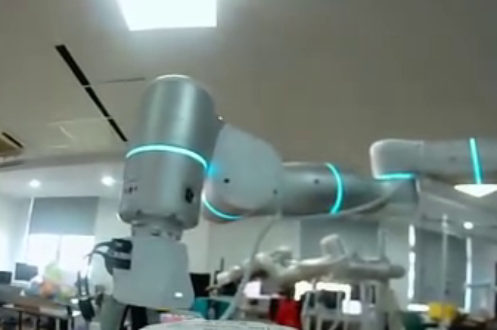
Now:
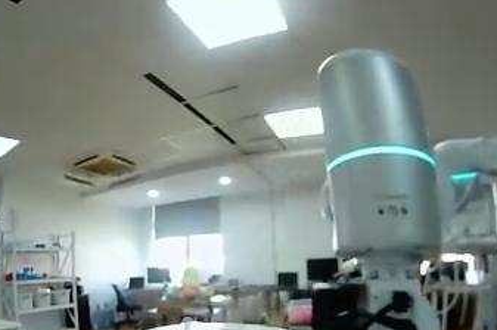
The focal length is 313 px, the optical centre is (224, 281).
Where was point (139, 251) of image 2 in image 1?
[11, 243]
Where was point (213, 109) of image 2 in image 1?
[113, 99]
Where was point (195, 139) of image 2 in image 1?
[88, 129]
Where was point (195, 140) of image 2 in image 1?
[88, 131]
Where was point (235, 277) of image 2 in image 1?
[101, 283]
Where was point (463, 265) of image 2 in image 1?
[341, 295]
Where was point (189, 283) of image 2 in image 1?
[50, 280]
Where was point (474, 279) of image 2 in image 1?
[354, 308]
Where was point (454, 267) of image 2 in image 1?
[335, 295]
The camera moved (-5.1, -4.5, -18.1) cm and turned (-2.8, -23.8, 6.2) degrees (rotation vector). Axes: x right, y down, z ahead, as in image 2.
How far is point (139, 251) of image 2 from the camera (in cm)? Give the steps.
Same point in image 1: (11, 243)
Lens distortion: too large to triangulate
Depth by eye ≈ 619.3 cm
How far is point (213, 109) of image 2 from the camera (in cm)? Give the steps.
Same point in image 1: (113, 99)
Lens distortion: too large to triangulate
Depth by eye ≈ 277.3 cm
